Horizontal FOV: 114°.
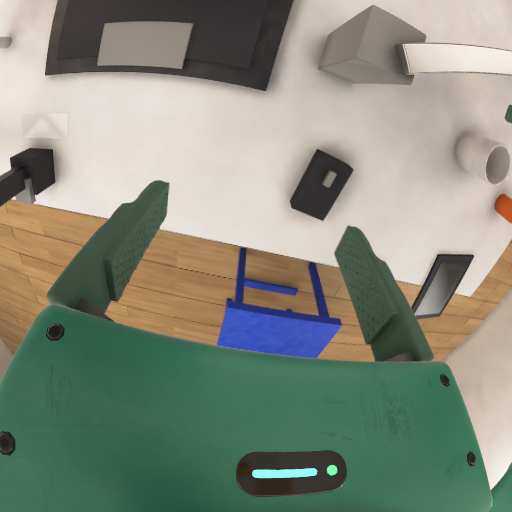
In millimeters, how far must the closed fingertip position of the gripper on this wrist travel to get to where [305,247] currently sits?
339

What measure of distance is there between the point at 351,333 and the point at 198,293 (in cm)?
119.6

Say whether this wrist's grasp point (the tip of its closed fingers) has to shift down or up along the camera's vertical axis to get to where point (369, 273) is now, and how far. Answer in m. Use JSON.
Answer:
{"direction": "down", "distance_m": 0.029}

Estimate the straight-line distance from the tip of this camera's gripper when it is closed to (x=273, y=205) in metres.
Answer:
0.285

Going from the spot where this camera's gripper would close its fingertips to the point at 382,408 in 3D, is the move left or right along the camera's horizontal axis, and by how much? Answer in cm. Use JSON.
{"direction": "right", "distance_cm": 2.6}

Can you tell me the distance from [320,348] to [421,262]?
78.2 centimetres

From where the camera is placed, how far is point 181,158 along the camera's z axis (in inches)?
14.64

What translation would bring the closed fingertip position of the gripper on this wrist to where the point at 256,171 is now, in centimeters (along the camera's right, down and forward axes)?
(0.0, -11.1, 24.2)

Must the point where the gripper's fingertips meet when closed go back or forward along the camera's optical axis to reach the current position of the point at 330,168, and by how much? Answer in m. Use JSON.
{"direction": "forward", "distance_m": 0.208}

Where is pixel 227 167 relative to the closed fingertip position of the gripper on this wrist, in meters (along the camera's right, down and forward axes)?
(-0.046, -0.117, 0.238)

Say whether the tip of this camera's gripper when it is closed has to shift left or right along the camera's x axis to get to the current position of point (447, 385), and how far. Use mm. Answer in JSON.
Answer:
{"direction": "right", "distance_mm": 51}

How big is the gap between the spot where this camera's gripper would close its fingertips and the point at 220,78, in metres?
0.268

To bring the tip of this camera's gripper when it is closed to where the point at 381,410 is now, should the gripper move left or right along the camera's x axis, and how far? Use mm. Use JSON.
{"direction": "right", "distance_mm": 25}

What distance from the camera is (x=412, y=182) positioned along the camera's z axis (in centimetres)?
38.5

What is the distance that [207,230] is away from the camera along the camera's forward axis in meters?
0.451

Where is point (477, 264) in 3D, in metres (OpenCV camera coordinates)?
(0.579, 0.022, 0.495)

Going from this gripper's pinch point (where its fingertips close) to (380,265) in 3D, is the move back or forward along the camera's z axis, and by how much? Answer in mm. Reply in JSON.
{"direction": "back", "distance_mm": 29}

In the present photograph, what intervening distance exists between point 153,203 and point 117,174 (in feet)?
1.154

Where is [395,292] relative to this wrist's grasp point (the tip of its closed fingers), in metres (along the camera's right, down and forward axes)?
(0.060, 0.037, -0.044)

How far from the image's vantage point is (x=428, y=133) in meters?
0.329
